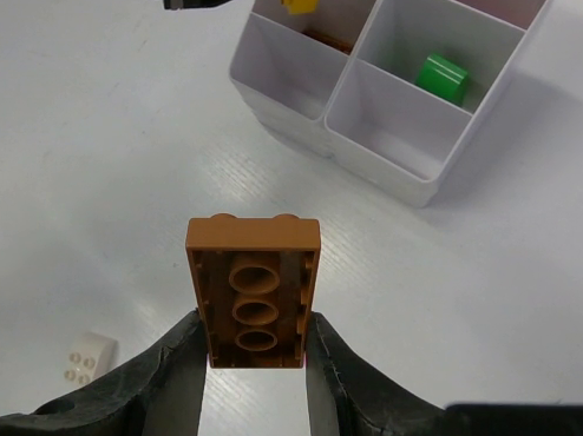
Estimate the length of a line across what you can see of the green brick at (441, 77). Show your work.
Real size ≈ 3.5 cm
Opposite edges: (423, 68), (466, 90)
Size in pixels = √((466 - 423)² + (90 - 68)²) = 48 px
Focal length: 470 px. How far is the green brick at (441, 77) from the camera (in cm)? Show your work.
Distance from the camera = focal length · real size / size in pixels = 470 · 3.5 / 48 = 34.3 cm
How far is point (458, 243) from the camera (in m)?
0.375
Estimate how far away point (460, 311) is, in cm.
36.5
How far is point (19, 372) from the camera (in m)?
0.461
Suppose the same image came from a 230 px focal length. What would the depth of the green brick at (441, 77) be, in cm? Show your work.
Distance from the camera = focal length · real size / size in pixels = 230 · 3.5 / 48 = 16.8 cm
